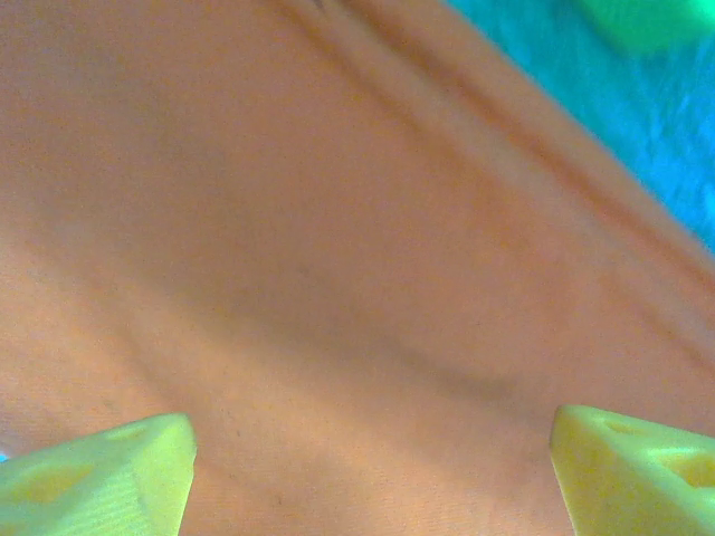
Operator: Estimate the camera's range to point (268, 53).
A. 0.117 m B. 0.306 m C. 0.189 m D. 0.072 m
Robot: C
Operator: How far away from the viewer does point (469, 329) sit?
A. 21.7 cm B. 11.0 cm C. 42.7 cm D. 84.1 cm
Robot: A
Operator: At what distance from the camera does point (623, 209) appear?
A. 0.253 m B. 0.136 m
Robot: A
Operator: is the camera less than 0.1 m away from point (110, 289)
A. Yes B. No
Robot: B
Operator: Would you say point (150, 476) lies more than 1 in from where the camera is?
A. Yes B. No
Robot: A
